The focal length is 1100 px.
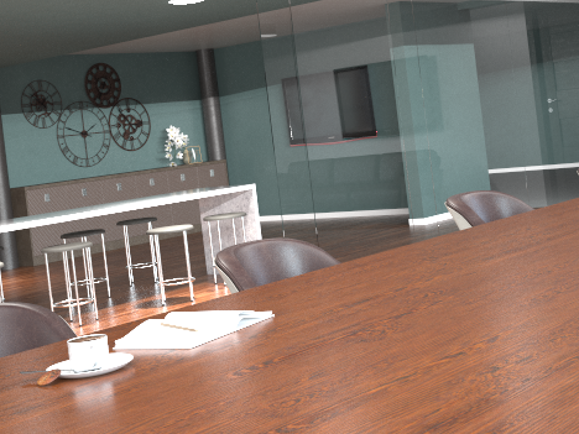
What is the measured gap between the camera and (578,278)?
2213 mm

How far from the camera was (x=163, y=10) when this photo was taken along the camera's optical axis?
7.78m

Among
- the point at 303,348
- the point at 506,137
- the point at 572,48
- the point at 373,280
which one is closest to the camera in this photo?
the point at 303,348

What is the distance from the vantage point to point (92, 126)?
1261cm

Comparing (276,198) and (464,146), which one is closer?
(464,146)

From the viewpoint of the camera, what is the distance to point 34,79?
12060 millimetres

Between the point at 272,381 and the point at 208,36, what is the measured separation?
10.7 metres

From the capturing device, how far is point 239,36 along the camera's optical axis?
1253cm

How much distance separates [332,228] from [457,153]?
4.91 feet

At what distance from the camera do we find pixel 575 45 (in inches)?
359

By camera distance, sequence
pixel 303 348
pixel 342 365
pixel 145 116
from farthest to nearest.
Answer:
pixel 145 116 > pixel 303 348 > pixel 342 365

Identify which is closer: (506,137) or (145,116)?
(506,137)

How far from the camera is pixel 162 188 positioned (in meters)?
12.9

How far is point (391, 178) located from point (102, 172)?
6.33 meters

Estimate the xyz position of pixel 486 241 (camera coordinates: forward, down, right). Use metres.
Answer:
(3.01, 0.07, 0.54)

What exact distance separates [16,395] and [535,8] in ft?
24.6

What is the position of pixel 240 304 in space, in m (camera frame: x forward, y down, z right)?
(2.44, 0.19, -0.11)

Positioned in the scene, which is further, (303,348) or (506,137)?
(506,137)

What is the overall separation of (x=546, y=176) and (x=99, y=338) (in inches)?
280

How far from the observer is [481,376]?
152 centimetres

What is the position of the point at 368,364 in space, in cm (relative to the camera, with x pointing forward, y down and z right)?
(169, 22, 12)

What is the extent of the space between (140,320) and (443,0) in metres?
5.68

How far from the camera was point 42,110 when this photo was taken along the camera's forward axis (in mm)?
12139
